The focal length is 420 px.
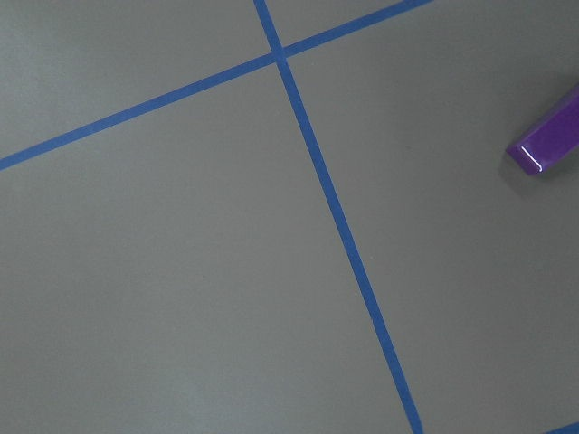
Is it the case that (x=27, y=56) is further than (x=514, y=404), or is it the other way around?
(x=27, y=56)

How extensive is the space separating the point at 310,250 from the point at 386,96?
0.506ft

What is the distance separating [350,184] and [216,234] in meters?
0.13

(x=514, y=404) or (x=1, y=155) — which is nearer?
(x=514, y=404)

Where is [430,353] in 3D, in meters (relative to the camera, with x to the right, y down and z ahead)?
(0.124, 0.119, 0.372)

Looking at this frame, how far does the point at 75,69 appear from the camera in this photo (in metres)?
0.40

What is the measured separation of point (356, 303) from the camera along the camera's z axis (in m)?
0.38

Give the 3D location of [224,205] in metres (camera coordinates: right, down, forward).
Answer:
(-0.060, -0.013, 0.386)

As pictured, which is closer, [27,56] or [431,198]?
[431,198]

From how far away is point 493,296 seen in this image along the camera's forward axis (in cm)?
36.9

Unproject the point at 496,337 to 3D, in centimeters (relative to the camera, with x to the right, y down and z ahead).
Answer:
(18.1, 10.4, 36.9)

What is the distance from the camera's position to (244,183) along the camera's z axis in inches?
15.15

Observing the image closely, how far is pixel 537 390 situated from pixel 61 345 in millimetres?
433

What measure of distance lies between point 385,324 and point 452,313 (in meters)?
0.06

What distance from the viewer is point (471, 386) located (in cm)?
36.9

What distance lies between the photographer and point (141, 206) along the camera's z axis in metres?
0.39

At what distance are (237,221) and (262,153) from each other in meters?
0.07

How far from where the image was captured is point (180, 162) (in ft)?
1.28

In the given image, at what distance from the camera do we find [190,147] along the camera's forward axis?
0.39m

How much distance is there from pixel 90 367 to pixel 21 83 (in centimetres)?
27.7

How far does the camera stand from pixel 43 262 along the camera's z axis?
39.6cm
